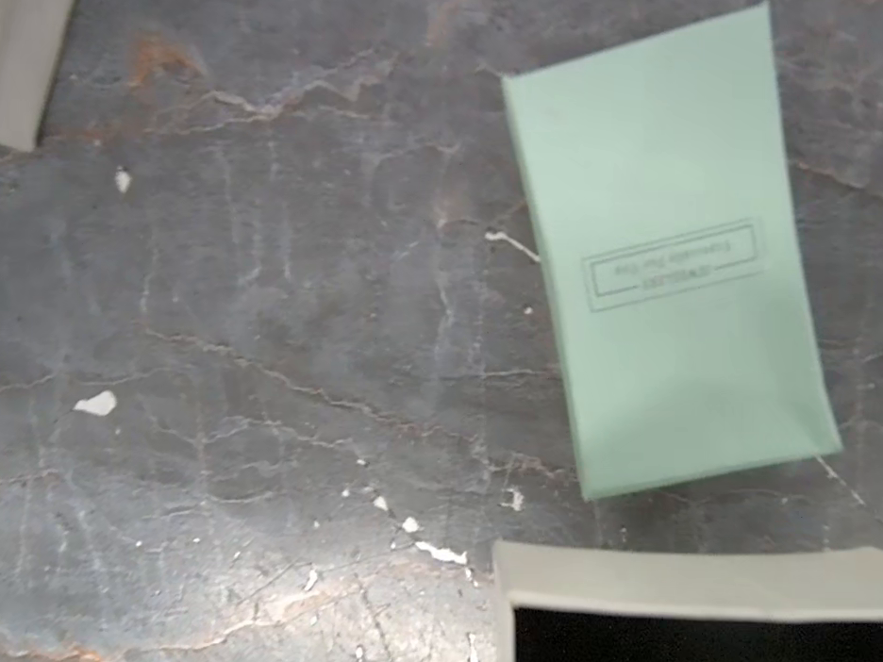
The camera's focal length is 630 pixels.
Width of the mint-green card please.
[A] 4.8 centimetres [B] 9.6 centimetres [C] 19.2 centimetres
A
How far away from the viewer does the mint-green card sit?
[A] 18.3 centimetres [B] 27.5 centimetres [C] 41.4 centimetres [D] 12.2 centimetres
D
